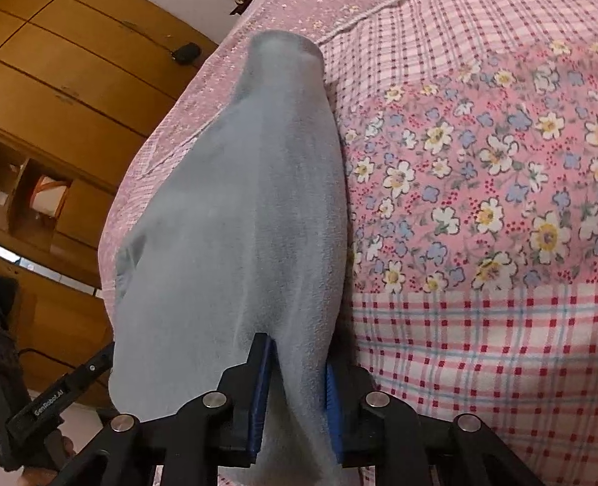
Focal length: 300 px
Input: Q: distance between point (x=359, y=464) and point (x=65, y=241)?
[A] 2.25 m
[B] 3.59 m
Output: A
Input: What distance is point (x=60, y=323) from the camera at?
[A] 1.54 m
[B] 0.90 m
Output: A
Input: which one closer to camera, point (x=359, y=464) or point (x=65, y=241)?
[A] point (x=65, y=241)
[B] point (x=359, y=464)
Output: B
